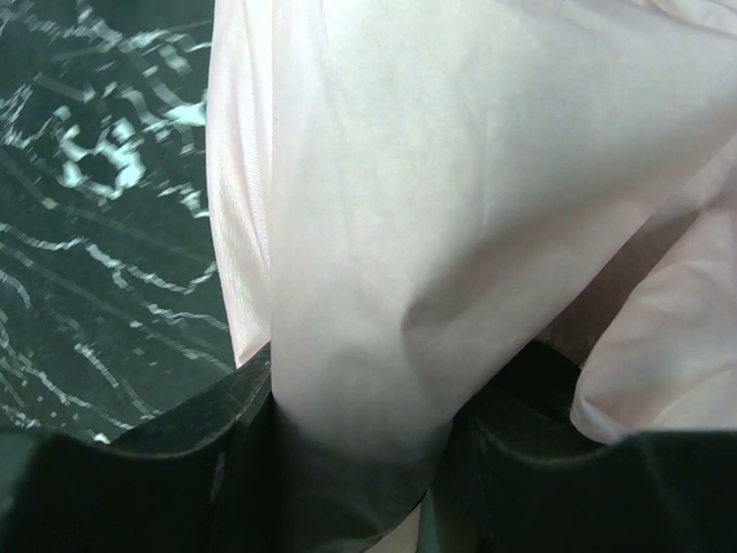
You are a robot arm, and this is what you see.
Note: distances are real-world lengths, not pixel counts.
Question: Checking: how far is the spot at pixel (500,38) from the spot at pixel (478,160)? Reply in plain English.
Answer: A straight line from the spot at pixel (500,38) to the spot at pixel (478,160) would be 0.7 inches long.

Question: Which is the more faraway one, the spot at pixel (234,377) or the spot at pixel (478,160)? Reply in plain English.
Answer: As for the spot at pixel (234,377) and the spot at pixel (478,160), the farther away is the spot at pixel (234,377).

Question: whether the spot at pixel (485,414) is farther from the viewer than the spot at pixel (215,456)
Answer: Yep.

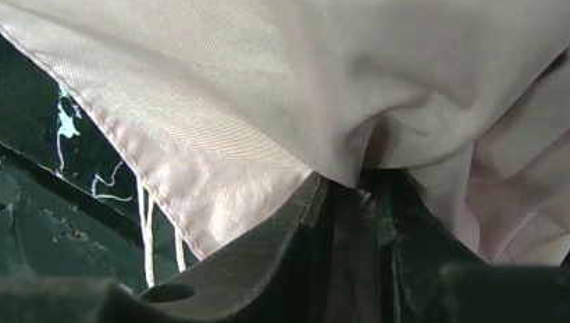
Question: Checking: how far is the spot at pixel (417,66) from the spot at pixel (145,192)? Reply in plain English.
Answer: A straight line from the spot at pixel (417,66) to the spot at pixel (145,192) would be 4.8 inches long.

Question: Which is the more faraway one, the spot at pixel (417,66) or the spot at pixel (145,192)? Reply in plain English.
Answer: As for the spot at pixel (417,66) and the spot at pixel (145,192), the farther away is the spot at pixel (145,192).

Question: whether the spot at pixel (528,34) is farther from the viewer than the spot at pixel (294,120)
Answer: Nope.

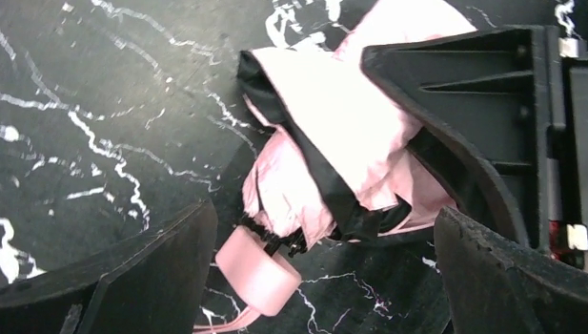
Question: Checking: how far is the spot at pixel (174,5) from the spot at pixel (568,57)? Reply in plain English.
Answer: A straight line from the spot at pixel (174,5) to the spot at pixel (568,57) would be 7.7 inches long.

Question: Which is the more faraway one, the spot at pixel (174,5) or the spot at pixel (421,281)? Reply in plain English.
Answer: As for the spot at pixel (174,5) and the spot at pixel (421,281), the farther away is the spot at pixel (421,281).

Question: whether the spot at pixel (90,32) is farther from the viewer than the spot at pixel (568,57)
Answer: Yep.

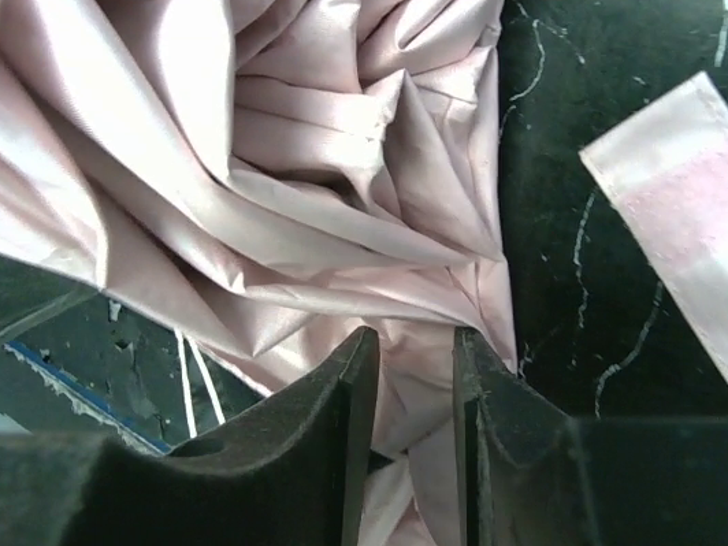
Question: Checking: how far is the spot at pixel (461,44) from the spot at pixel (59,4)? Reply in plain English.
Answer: A straight line from the spot at pixel (461,44) to the spot at pixel (59,4) would be 3.0 inches long.

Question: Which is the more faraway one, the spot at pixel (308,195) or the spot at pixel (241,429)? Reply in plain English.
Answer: As for the spot at pixel (308,195) and the spot at pixel (241,429), the farther away is the spot at pixel (308,195).

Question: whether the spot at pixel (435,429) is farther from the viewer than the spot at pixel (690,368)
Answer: Yep.

